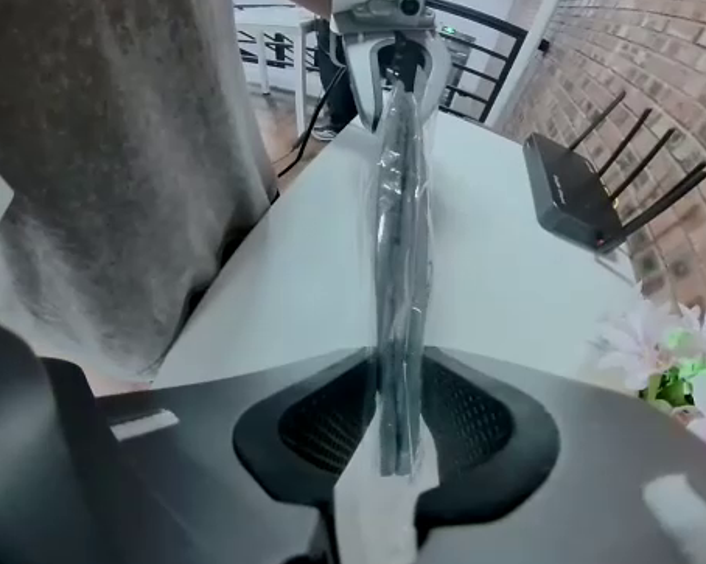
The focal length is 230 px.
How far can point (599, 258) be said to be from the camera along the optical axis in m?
0.260

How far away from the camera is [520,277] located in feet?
0.817

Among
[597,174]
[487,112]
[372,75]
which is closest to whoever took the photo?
[372,75]

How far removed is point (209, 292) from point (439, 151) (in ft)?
1.286

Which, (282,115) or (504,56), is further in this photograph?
(282,115)

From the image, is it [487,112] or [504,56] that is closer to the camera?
[504,56]

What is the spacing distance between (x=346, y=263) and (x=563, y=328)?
0.278 metres

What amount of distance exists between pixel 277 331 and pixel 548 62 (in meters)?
1.735

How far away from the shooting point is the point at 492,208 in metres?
0.291

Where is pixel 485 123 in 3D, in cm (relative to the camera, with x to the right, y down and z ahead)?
(95.0, -114.5, 126.6)

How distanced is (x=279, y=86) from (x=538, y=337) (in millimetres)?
2756

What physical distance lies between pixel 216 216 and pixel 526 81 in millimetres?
1830

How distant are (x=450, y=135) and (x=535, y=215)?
22.4 centimetres

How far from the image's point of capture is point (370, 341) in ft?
0.728

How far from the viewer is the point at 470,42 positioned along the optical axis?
93.9 cm

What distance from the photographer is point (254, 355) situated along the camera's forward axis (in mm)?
215

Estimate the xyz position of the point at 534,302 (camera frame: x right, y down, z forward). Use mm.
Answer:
(217, 34, 235)

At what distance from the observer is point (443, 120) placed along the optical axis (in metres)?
0.388

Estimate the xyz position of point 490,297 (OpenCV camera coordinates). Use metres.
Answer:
(0.154, 0.023, 0.239)

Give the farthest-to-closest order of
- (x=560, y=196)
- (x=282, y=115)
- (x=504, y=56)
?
(x=282, y=115) → (x=504, y=56) → (x=560, y=196)

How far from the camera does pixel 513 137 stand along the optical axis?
3.344ft

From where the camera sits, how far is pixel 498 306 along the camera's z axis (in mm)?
234
